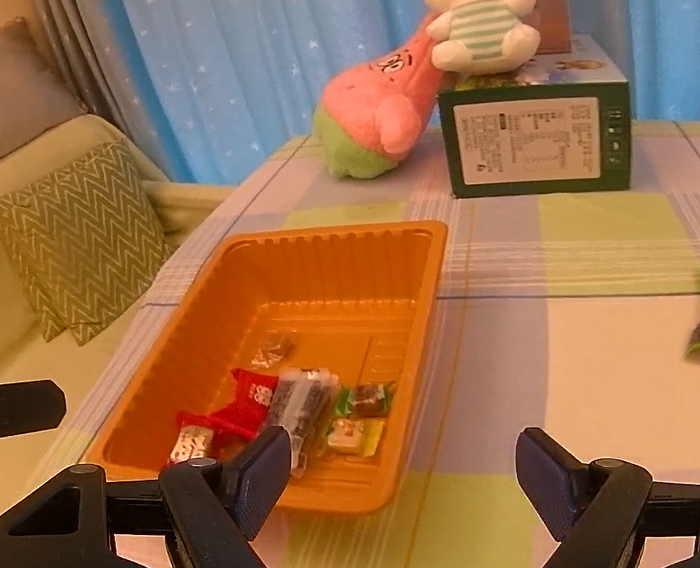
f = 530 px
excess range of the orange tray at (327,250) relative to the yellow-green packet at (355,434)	12 cm
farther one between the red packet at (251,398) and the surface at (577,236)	the surface at (577,236)
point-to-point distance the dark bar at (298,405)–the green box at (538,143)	37 cm
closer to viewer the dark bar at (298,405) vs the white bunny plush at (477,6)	the dark bar
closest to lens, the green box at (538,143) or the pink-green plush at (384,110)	the green box
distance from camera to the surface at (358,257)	47 cm
